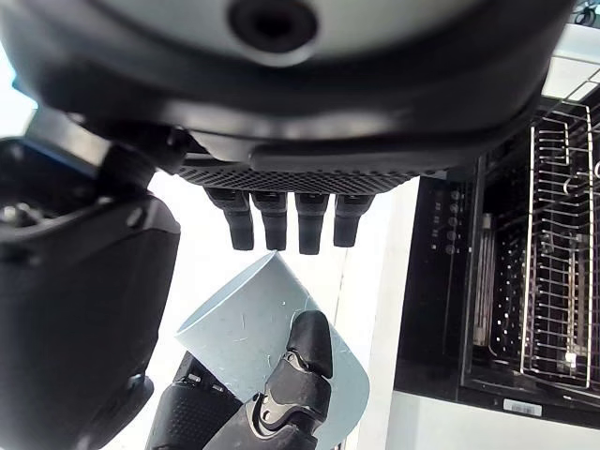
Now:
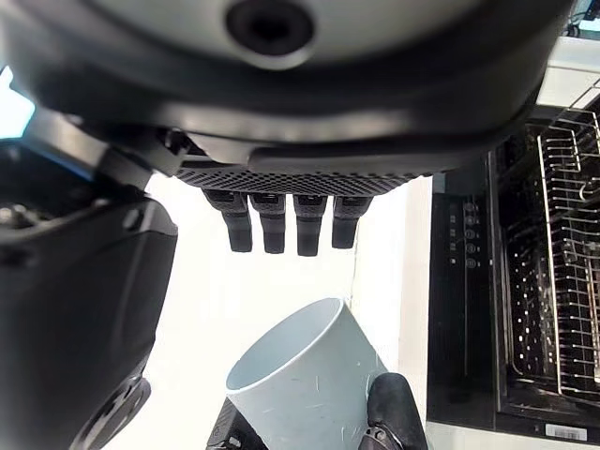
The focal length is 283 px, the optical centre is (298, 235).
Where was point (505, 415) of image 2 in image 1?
[467, 389]
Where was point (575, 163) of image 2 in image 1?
[564, 156]
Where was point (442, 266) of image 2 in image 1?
[422, 252]
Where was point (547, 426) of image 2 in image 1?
[506, 401]
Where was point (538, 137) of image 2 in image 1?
[532, 128]
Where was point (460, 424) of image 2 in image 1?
[425, 394]
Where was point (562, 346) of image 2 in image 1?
[527, 330]
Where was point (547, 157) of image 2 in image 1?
[538, 149]
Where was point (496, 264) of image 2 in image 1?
[475, 252]
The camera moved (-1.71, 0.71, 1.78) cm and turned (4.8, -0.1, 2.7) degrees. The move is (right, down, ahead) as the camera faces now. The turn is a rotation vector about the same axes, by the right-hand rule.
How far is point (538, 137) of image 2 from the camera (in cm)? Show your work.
Match in image 1: (532, 128)
Lens distortion: small
Without the rotation = (532, 128) rotated by (-4.8, 0.1, -2.7) degrees = (521, 144)
Shift in x = 521 - 538 = -17 px
Pixels from centre = 521 - 298 = 223 px
Depth = (focal length · move right - pixels from centre · move ahead) / shift = (283 · (-1.71) - 223 · 1.78) / (-17) = (-483.93 - 396.94) / (-17) = -880.87 / (-17) = 51.8 cm
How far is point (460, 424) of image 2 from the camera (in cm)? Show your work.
Match in image 1: (425, 394)
Lens distortion: small
Without the rotation = (425, 394) rotated by (-4.8, 0.1, -2.7) degrees = (441, 420)
Shift in x = 441 - 460 = -19 px
Pixels from centre = 441 - 298 = 143 px
Depth = (focal length · move right - pixels from centre · move ahead) / shift = (283 · (-1.71) - 143 · 1.78) / (-19) = (-483.93 - 254.54) / (-19) = -738.47 / (-19) = 38.9 cm
